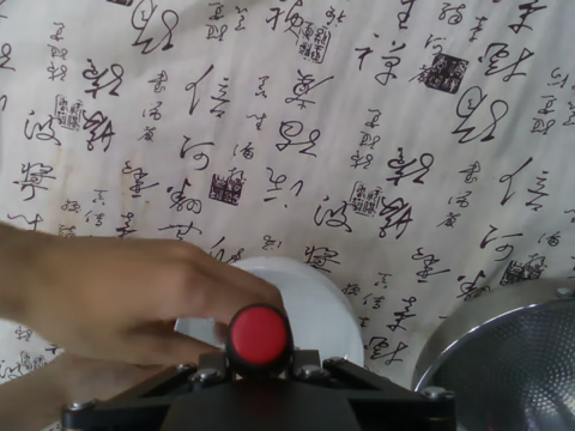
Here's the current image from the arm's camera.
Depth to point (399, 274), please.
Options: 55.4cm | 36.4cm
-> 55.4cm
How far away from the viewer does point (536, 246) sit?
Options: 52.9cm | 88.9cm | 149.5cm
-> 52.9cm
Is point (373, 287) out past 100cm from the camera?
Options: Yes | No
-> No
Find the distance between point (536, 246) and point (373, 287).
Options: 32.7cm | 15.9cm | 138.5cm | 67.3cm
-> 15.9cm
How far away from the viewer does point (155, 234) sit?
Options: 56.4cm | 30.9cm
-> 56.4cm
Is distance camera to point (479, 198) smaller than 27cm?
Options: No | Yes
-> No
